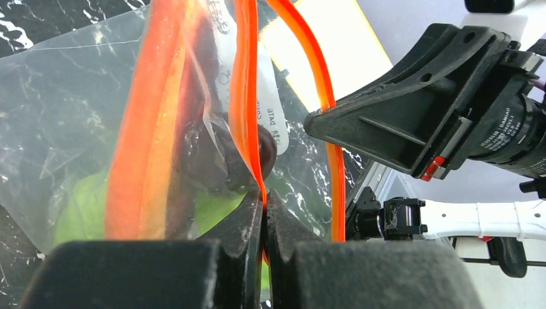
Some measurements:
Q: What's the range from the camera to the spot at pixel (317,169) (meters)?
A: I'd estimate 0.583 m.
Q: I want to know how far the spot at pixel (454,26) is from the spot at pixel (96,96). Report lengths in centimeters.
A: The distance is about 38.1 cm.
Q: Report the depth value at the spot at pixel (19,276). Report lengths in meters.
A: I'd estimate 0.269 m.
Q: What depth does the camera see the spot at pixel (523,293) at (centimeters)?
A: That's 211.7 cm.
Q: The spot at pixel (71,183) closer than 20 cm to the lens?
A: Nope.
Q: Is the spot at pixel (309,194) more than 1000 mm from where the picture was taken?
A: Nope.
